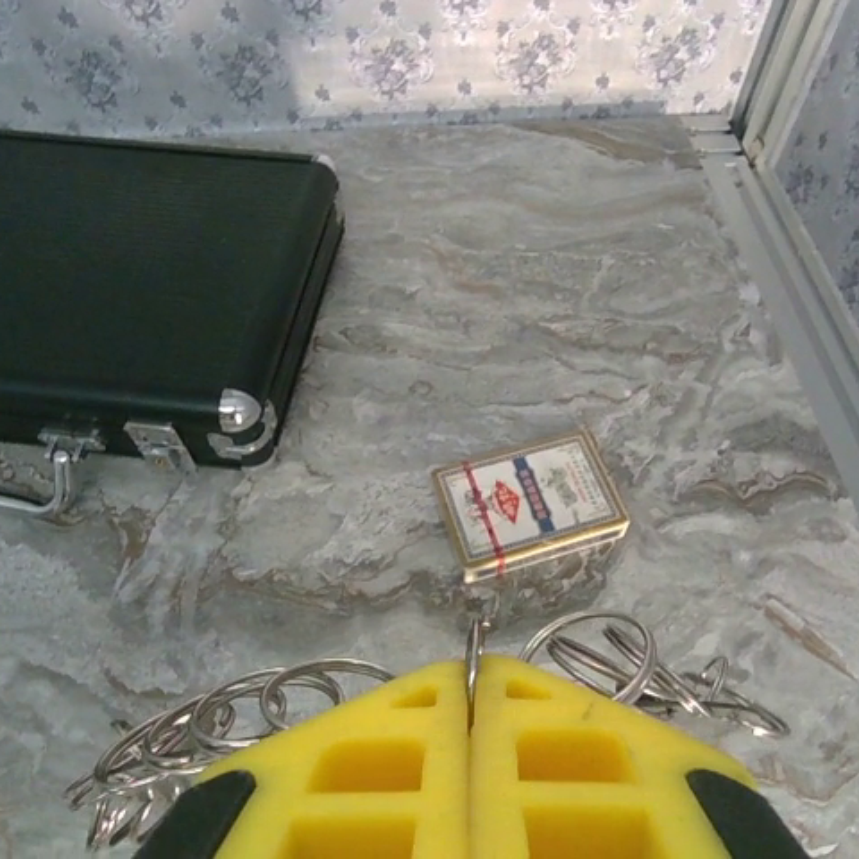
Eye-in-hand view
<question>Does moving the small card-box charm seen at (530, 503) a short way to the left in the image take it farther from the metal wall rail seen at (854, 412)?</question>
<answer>Yes</answer>
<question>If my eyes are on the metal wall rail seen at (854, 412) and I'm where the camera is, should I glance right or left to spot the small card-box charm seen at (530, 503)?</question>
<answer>Left</answer>
